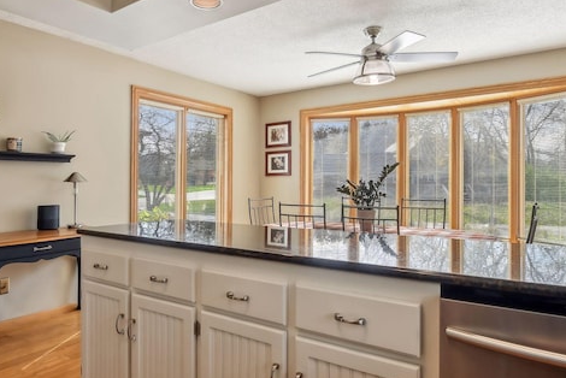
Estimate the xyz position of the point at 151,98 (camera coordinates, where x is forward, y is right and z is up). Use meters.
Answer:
(4.31, -1.50, 1.03)

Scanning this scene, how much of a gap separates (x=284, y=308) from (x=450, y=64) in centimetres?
405

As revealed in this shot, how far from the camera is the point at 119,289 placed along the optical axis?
179 centimetres

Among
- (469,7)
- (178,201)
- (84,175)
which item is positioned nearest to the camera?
(469,7)

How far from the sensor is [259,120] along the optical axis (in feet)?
19.5

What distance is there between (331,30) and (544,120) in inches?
100.0

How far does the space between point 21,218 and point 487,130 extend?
4865mm

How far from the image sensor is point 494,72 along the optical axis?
425 cm

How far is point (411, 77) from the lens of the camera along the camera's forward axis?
472cm

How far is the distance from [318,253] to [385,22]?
8.42 feet

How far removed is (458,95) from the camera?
4.44 m

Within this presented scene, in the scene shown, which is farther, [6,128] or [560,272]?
[6,128]

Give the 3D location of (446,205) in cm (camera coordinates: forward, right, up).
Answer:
(479, 196, -19)

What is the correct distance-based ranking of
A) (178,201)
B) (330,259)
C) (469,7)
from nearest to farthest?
(330,259)
(469,7)
(178,201)

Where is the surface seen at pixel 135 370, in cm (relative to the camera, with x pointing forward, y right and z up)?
(171, -67, -81)

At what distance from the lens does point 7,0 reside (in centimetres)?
225

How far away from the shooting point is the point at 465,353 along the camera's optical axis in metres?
1.05

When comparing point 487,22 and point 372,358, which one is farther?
point 487,22

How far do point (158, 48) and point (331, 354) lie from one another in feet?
11.5

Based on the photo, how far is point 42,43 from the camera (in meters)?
3.30

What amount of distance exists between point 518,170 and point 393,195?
1.39 m

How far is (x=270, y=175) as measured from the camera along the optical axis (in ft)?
19.3

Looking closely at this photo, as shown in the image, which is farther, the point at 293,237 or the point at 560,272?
the point at 293,237
